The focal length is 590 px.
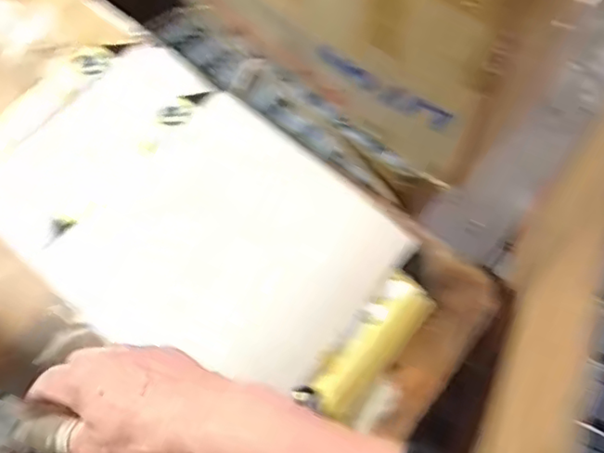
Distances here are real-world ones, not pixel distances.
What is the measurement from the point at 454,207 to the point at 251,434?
1318 millimetres

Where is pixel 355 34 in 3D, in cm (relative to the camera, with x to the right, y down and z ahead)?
(7.2, -25.7, 79.2)

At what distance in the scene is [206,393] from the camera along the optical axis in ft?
0.99

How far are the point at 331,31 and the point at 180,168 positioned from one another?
1.131 ft

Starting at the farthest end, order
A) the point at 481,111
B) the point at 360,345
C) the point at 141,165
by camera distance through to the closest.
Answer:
1. the point at 481,111
2. the point at 141,165
3. the point at 360,345

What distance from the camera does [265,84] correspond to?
107.5 centimetres

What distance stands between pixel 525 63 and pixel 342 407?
19.14 inches

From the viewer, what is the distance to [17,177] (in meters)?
0.60

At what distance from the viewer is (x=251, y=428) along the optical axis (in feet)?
0.95

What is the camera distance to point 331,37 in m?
0.84

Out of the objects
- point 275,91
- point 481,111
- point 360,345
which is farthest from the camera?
point 275,91

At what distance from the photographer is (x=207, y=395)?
0.989 ft

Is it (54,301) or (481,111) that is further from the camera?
(481,111)

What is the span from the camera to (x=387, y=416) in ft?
1.81

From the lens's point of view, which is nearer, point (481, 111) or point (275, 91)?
point (481, 111)

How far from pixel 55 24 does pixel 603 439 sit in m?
0.83

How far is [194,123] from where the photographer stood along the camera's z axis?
0.62m

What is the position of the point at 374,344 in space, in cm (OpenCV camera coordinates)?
(6.8, 11.1, 55.6)

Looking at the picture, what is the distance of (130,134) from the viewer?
0.62 m

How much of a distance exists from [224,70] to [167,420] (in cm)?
91.0

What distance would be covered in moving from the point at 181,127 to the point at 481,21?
345 millimetres

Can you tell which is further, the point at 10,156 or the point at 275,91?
the point at 275,91

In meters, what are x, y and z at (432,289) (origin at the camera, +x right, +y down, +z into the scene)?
(0.133, 0.064, 0.601)
